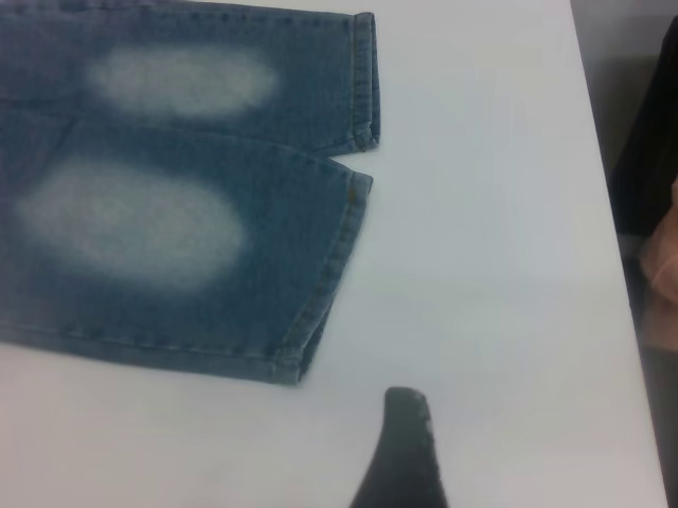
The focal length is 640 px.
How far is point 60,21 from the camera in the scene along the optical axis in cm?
65.8

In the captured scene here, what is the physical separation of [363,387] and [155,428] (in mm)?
138

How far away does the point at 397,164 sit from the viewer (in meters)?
0.55

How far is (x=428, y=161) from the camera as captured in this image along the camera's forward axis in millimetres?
547

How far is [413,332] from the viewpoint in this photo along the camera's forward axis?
455mm

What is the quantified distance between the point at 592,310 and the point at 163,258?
318mm

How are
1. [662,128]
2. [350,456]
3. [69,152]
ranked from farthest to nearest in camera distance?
[662,128]
[69,152]
[350,456]

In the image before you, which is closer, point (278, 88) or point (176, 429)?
point (176, 429)

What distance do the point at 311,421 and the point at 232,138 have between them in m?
0.26

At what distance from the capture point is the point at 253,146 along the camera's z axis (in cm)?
54.8

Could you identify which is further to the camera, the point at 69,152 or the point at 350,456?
the point at 69,152

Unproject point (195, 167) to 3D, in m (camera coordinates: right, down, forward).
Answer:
(-0.115, -0.077, 0.539)

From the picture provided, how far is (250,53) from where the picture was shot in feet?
2.06

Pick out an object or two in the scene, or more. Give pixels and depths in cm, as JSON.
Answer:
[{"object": "leg hem", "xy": [329, 274], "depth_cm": 48.1}]

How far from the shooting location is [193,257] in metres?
0.49

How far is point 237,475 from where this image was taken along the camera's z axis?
40.3cm

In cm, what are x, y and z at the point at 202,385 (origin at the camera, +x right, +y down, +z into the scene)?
(-8.8, 8.5, 43.5)

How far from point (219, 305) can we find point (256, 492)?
0.443ft
